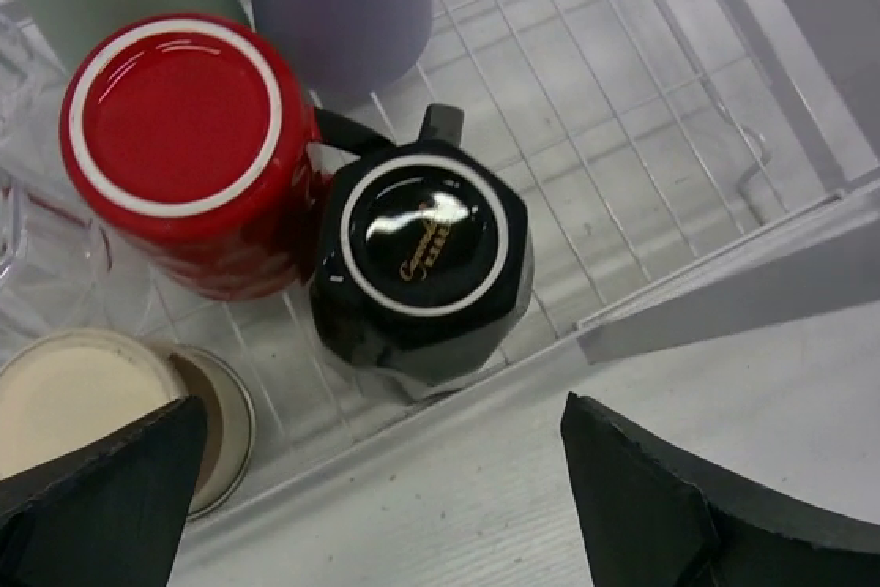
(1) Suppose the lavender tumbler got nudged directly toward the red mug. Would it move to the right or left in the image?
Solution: left
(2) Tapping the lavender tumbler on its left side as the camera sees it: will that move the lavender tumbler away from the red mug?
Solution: yes
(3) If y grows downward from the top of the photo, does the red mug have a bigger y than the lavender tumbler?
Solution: yes
